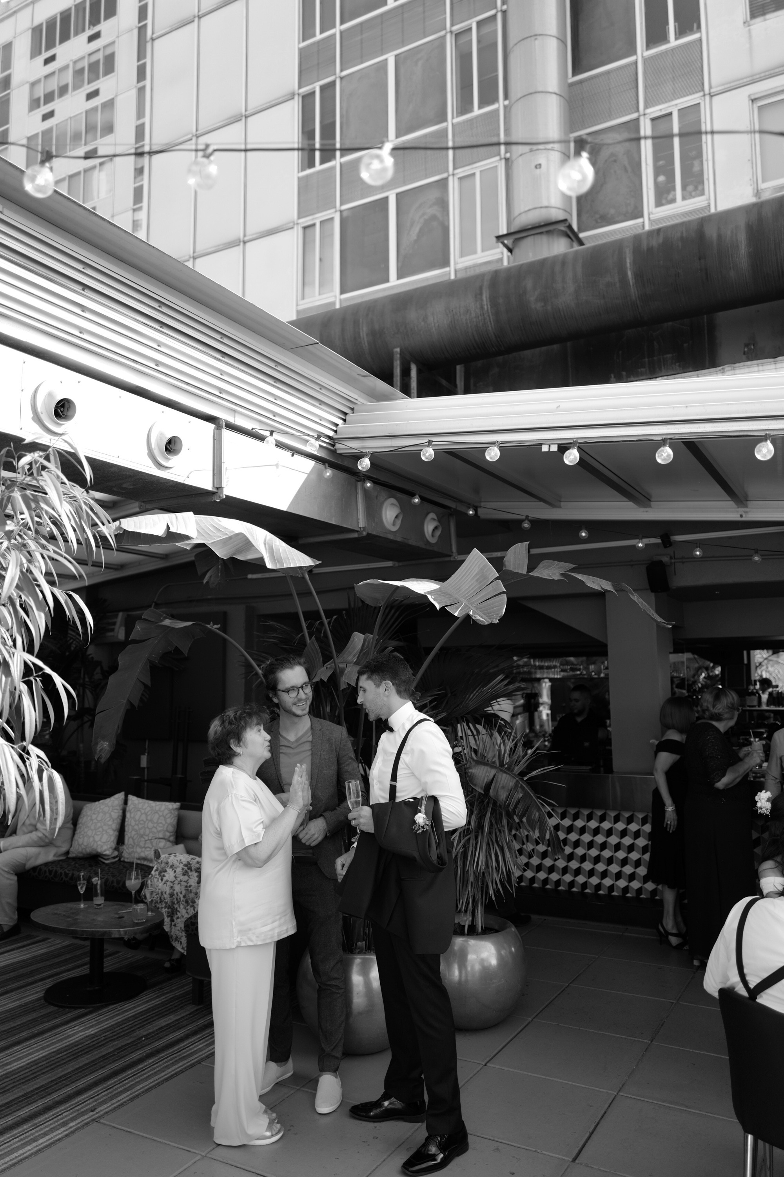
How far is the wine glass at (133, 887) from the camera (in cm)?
525.2
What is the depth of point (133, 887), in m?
5.206
